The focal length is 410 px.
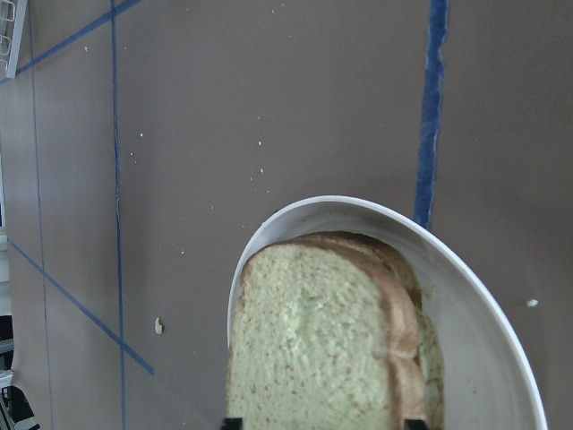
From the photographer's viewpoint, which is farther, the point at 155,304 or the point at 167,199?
the point at 155,304

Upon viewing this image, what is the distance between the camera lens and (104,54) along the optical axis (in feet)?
1.634

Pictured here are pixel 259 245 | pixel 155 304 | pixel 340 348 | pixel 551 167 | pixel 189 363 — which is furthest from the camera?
pixel 155 304

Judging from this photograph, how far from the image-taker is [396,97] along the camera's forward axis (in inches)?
8.29

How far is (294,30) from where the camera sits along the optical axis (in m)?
0.260

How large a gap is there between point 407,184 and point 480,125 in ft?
0.144

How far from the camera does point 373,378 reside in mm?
172

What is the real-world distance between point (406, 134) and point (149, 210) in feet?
1.021

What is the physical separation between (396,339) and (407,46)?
5.47 inches

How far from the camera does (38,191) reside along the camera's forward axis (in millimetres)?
802

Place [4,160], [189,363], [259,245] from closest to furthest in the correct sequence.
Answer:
[259,245]
[189,363]
[4,160]

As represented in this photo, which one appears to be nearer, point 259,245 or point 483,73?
point 483,73

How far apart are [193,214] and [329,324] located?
0.705 ft

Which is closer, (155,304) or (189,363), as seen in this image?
(189,363)

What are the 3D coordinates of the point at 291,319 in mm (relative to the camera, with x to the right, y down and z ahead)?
(2, 52, 203)

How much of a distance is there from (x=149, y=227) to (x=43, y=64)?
0.470 m

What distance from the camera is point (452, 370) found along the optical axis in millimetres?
197

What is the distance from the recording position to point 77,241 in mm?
637

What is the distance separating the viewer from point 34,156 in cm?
80.6

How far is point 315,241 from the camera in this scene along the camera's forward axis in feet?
0.680

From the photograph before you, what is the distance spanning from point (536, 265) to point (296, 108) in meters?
0.162

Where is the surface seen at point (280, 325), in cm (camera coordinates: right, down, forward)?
(-0.3, 5.6, 20.6)

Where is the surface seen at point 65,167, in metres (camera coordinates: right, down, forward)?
(-0.350, -0.073, 0.653)
